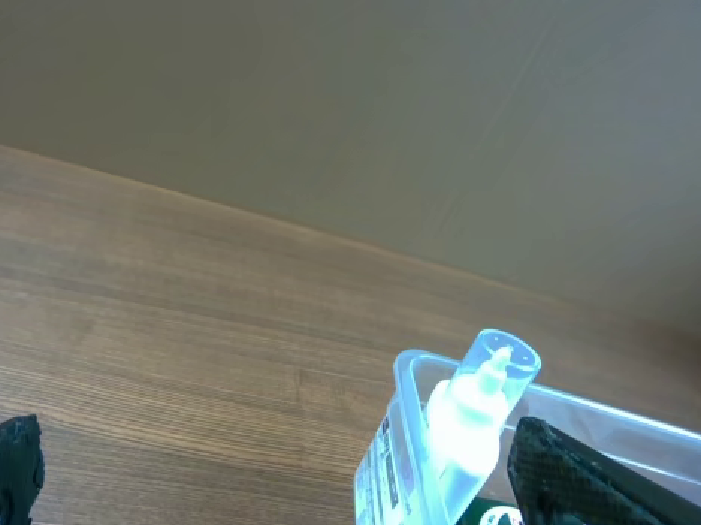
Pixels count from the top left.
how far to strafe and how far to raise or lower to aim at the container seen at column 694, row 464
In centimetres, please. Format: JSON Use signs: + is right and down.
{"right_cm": 26.9, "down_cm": 17.8}
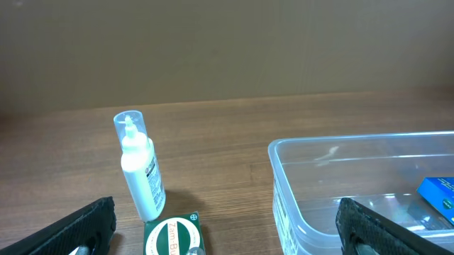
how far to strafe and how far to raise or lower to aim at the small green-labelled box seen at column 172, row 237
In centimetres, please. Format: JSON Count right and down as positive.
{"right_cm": -5.8, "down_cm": 13.7}
